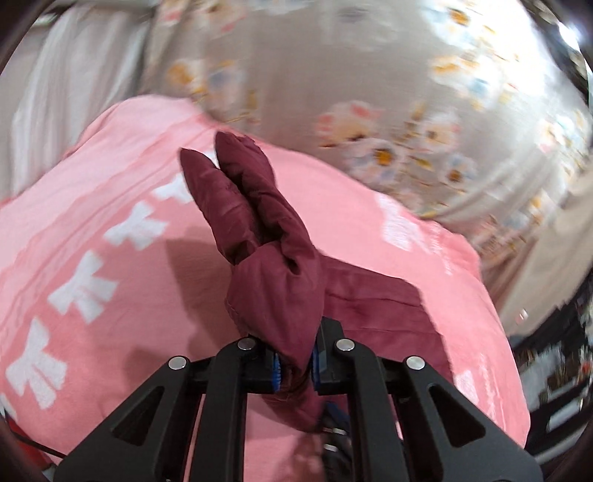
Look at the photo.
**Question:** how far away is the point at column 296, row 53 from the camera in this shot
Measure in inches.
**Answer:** 19.1 inches.

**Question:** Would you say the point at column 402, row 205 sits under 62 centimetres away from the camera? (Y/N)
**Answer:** N.

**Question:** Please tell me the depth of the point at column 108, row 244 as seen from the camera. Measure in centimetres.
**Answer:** 28.0 centimetres.

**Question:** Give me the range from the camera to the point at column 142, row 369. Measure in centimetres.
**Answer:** 19.4 centimetres.

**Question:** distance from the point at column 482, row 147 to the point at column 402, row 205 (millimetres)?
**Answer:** 421 millimetres.

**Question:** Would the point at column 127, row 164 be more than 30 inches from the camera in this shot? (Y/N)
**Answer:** N.

